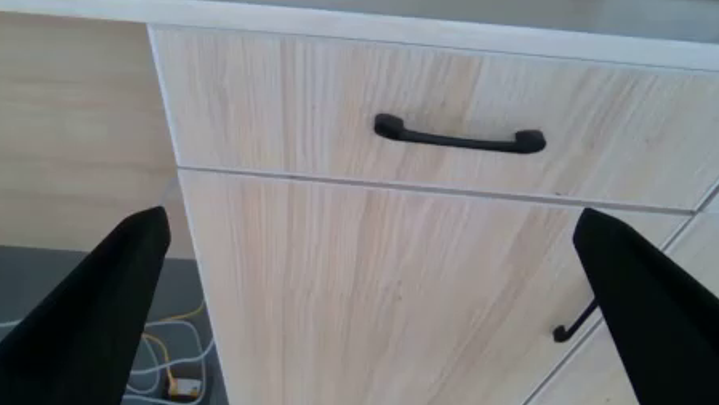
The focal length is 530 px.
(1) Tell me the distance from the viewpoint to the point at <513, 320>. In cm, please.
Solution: 60.4 cm.
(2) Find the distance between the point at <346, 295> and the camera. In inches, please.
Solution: 22.7 in.
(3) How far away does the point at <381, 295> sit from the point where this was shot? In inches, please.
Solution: 22.6 in.
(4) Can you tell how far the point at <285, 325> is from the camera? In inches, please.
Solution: 24.7 in.
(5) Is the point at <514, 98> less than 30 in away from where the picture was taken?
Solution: Yep.
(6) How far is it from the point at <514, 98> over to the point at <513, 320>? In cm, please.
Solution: 30.4 cm.
